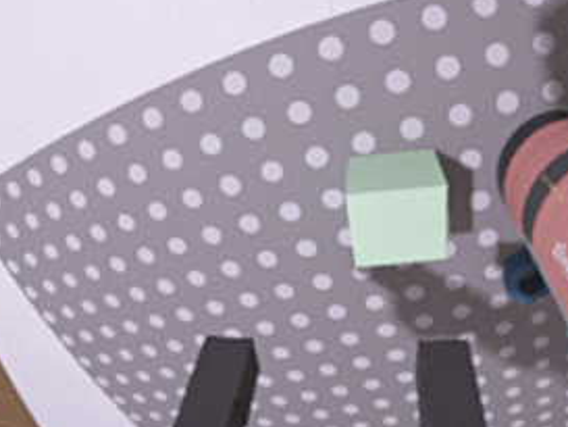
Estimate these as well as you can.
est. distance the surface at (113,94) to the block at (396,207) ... 143 millimeters
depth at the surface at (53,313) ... 289 millimeters
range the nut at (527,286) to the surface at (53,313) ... 305 millimeters
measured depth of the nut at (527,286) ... 213 millimeters
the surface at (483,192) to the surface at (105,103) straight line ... 188 millimeters
